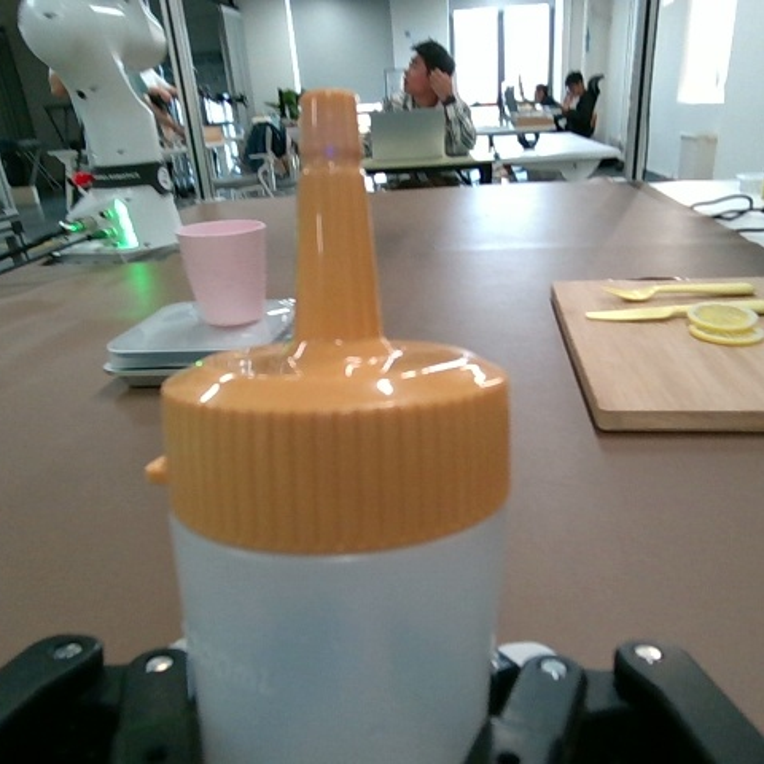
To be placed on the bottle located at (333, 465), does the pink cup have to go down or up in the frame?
down
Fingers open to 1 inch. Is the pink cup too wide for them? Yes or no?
yes
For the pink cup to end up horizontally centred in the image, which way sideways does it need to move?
right
